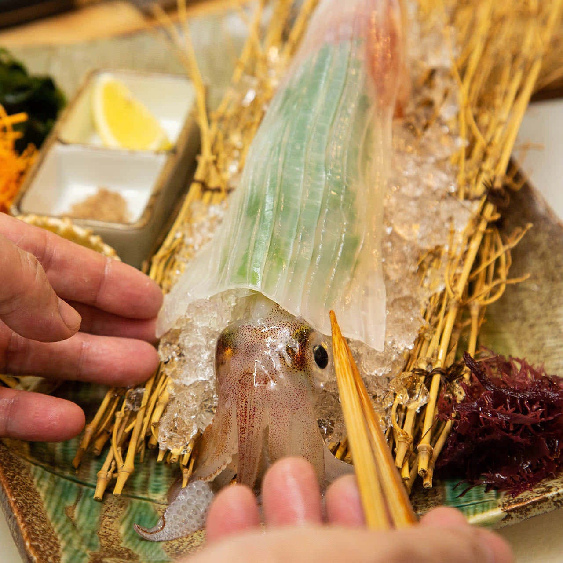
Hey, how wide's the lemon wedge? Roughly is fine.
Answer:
It's about 3 centimeters across.
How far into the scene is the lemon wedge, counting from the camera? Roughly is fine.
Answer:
Somewhere near 48 centimeters.
